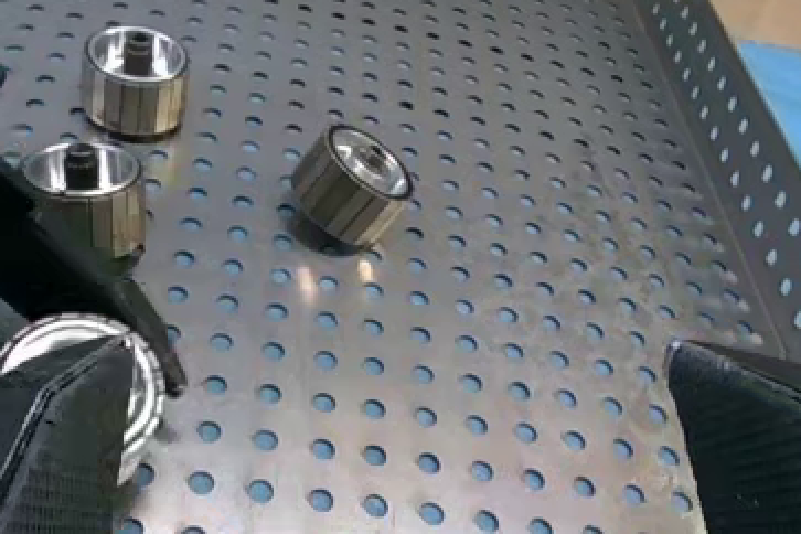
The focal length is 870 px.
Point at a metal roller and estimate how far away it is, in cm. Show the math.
Position in the image: (349, 184)
Opposite edges: (306, 152), (394, 218)
Apparent span = √((394 - 306)² + (218 - 152)²) = 110 px
Actual span ≈ 3.5 cm
Distance = focal length · actual span / apparent span = 870 · 3.5 / 110 = 27.7 cm
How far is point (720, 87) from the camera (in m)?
0.379
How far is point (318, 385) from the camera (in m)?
0.244
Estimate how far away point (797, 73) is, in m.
0.447
